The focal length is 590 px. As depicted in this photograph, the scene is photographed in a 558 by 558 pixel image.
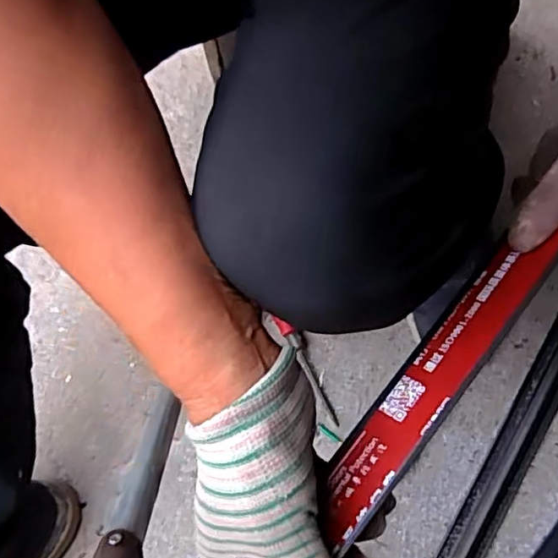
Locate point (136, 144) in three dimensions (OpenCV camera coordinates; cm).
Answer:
(-6.2, -5.8, 29.0)

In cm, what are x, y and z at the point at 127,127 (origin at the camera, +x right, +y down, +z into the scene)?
(-6.6, -6.6, 28.9)

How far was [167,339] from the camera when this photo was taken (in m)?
0.277

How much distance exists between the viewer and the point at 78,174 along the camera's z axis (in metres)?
0.276

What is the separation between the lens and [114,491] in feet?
2.199

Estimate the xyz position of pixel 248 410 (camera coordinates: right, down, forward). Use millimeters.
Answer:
(-13, 62, 272)

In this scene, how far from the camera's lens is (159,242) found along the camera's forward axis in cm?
28.0

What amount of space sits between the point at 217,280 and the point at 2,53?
124 millimetres

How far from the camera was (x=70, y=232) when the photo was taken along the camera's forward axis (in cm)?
27.7

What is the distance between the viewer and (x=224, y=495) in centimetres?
27.2

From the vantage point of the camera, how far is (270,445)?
0.267 m

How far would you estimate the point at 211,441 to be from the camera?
0.275 m

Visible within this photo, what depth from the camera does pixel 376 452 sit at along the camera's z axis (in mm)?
310
